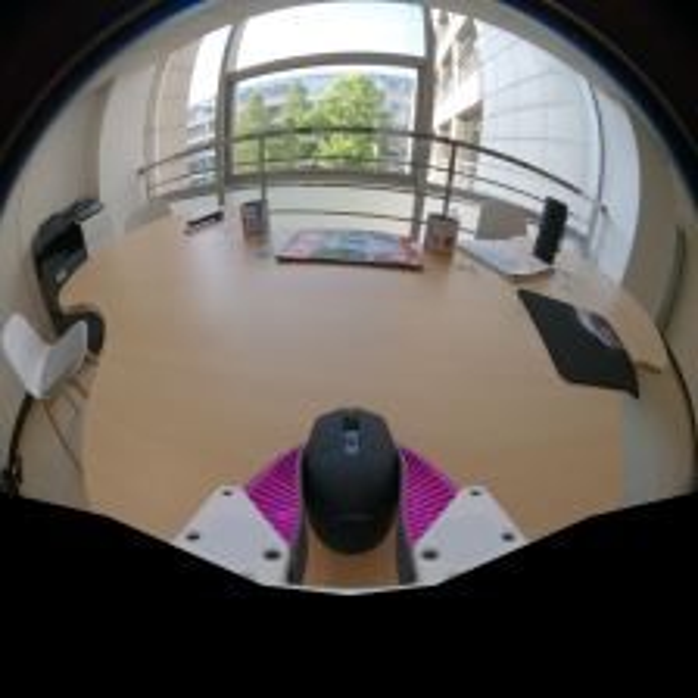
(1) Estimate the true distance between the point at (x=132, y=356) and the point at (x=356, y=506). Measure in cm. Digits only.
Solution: 34.7
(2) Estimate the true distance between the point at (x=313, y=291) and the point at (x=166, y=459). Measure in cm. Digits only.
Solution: 30.2
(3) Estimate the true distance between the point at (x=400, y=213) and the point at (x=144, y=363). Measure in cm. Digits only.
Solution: 182.7
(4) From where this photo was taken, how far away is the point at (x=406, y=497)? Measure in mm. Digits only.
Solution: 95
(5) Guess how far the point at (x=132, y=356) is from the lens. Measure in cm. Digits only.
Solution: 27.8
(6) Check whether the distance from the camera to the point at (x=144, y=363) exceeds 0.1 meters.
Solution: yes
